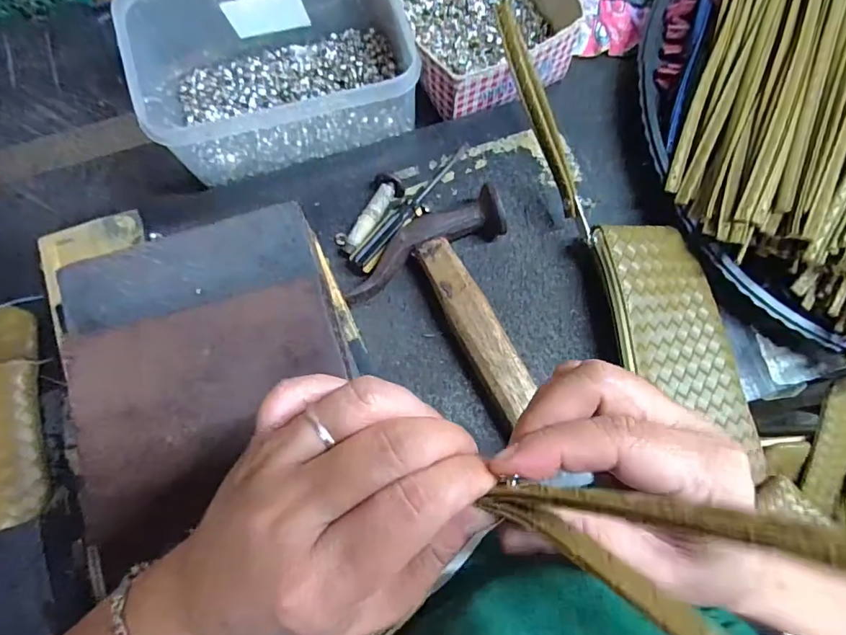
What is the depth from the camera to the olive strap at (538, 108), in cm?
33.5
